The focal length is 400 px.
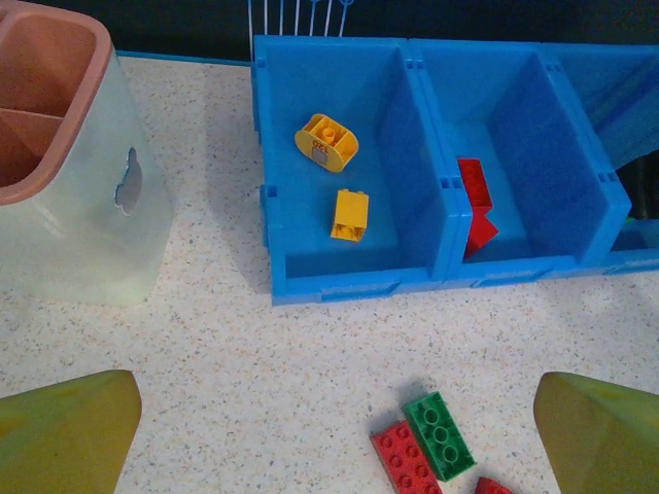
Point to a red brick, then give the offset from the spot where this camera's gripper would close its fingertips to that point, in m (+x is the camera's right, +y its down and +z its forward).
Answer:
(405, 458), offset (0.061, 0.140, 0.234)

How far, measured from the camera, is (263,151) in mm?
327

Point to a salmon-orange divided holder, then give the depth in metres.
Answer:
(62, 175), 0.199 metres

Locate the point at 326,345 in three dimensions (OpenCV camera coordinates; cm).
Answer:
(-0.2, 9.3, 37.5)

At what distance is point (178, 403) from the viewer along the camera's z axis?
33.8cm

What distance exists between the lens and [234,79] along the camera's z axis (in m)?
0.494

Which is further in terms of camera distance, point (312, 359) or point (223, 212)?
point (223, 212)

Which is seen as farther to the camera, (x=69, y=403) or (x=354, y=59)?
(x=354, y=59)

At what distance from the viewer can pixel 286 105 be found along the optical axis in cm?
44.0

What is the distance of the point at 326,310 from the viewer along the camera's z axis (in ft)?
1.278

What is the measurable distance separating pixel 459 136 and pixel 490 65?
0.092m

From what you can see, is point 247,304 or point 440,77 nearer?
point 247,304

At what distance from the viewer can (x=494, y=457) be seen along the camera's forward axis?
13.93 inches

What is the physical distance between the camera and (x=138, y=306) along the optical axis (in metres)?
0.367

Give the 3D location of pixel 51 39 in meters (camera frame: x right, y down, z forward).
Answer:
(-0.166, -0.124, 0.238)

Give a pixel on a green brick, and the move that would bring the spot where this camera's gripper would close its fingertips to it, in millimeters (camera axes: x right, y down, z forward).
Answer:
(441,435), offset (94, 128, 247)

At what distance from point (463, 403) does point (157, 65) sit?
20.16 inches

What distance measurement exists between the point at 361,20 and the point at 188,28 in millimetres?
211

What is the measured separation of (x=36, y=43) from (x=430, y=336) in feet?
1.240

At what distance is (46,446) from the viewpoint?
65 mm
